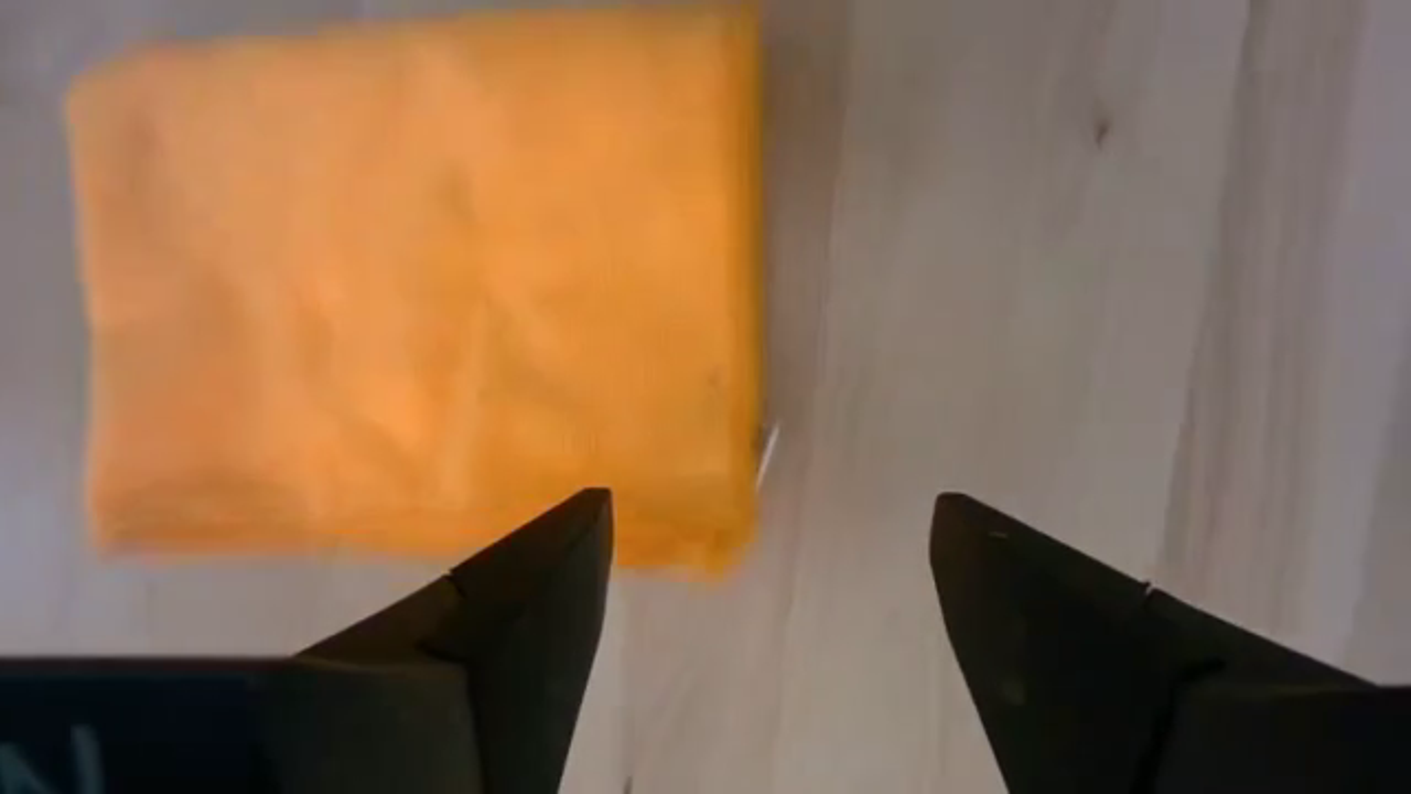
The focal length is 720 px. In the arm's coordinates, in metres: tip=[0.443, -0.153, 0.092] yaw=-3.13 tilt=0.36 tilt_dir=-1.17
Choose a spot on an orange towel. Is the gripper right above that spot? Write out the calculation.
Orange towel: at (419, 212)
Going straight down, the gripper lands at: (795, 467)
Gap right in the image ≈ -0.102 m
Gap up in the image ≈ 0.070 m
Image right, in the arm's axes = (cos(yaw), sin(yaw)) = (cos(-3.13), sin(-3.13)) = (-1.000, -0.012)
Image up, in the arm's axes = (-sin(yaw), cos(yaw)) = (0.012, -1.000)
Move = gap right × image right + gap up × image up = -0.102 × (-1.000, -0.012) + 0.070 × (0.012, -1.000) = (0.103, -0.069) m
New position = tip + move = (0.443, -0.153) + (0.103, -0.069) = (0.546, -0.222) m
Length of the move = √(0.103² + (-0.069)²) = 0.124 m
Lined up (within 0.02 m)? 0.124 ≥ 0.02, so no
